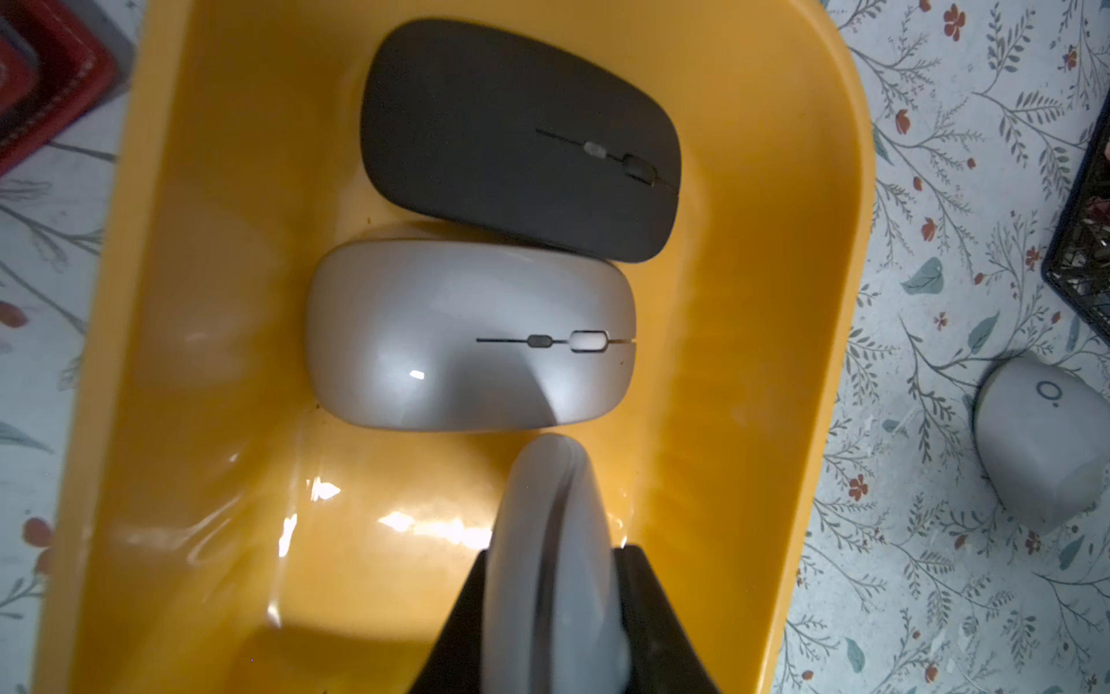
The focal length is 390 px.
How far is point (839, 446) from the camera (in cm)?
20.5
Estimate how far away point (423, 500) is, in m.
0.142
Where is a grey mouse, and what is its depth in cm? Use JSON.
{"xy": [457, 336], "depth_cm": 11.6}
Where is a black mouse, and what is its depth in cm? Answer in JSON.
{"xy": [510, 140], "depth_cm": 11.9}
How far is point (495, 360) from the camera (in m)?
0.120
